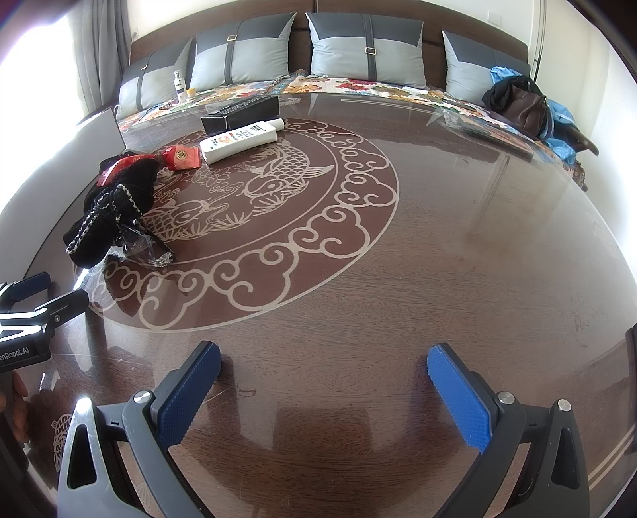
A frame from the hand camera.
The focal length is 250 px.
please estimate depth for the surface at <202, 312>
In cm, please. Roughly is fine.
approximately 13 centimeters
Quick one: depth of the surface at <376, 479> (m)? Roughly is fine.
approximately 0.08 meters
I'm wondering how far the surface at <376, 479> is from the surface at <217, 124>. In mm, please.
approximately 369 millimeters
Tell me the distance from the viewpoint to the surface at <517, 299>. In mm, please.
approximately 129 millimeters
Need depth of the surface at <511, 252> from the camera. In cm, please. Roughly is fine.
approximately 16 centimeters
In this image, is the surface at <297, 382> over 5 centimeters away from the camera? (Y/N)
Y
